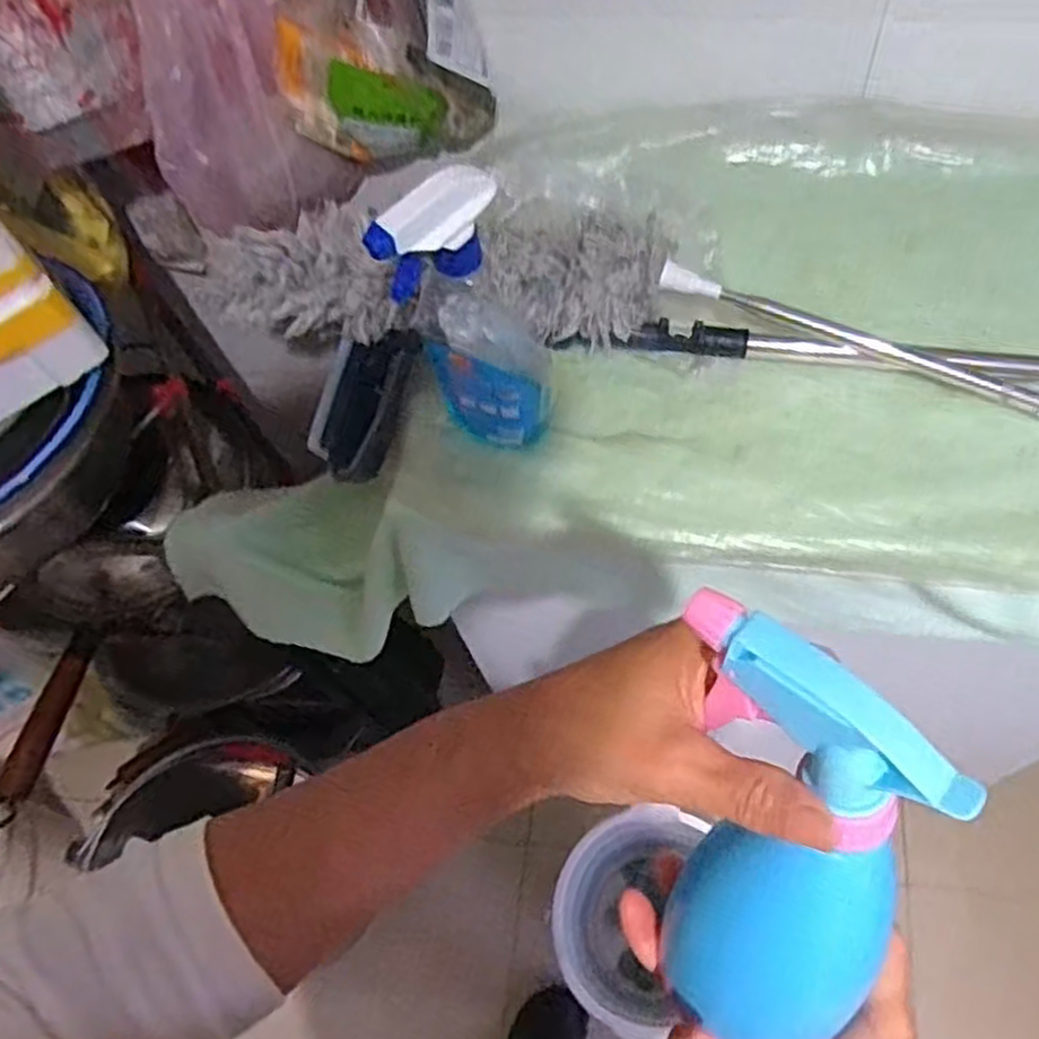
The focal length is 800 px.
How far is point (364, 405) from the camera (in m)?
0.664
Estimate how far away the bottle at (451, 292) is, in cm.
56.1
